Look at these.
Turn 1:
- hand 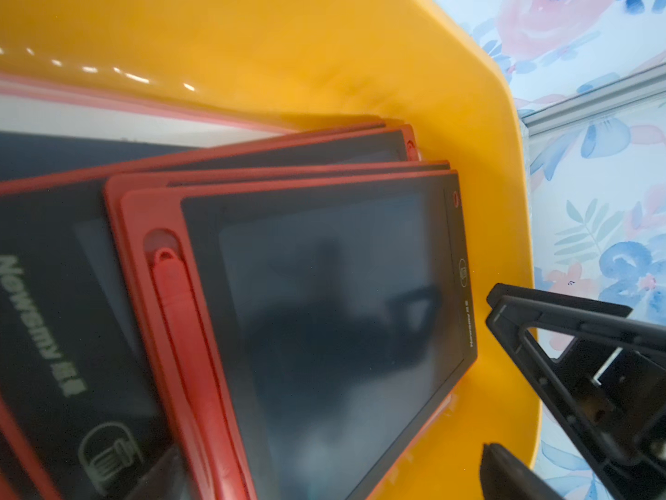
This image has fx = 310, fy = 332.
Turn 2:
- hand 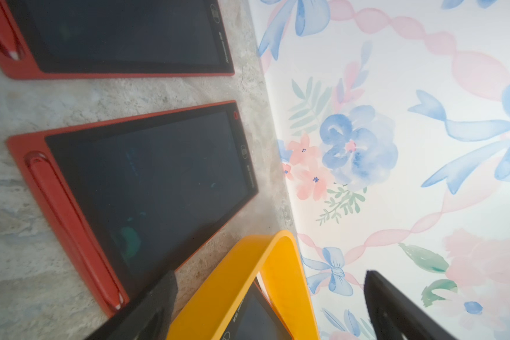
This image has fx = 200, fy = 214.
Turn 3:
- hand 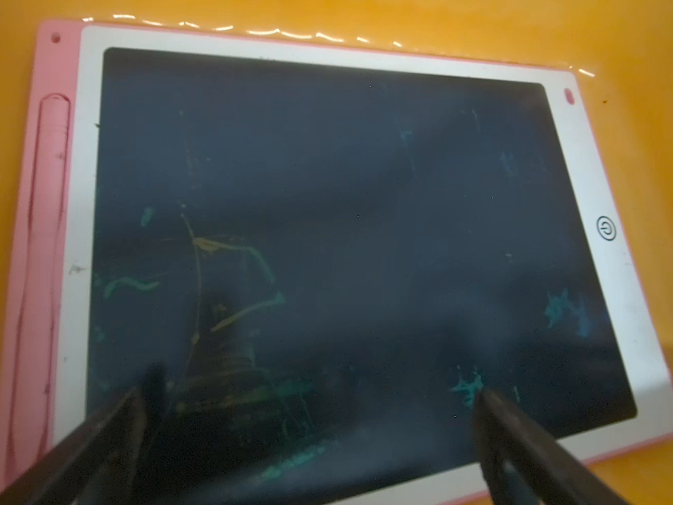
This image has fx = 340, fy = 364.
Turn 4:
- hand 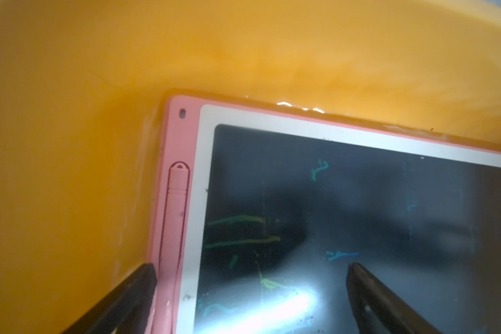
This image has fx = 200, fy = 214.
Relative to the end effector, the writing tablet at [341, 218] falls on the right.
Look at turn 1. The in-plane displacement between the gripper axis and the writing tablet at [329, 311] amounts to 2 millimetres to the left and 17 millimetres up.
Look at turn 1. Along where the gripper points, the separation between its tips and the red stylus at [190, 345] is 15 millimetres.
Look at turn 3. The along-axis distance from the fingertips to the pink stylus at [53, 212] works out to 44 millimetres.
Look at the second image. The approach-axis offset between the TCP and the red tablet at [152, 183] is 94 millimetres.
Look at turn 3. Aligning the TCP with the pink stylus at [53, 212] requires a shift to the left.
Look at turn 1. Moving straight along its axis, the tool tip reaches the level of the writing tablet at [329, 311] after 52 millimetres.
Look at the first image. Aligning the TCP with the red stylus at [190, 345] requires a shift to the left.
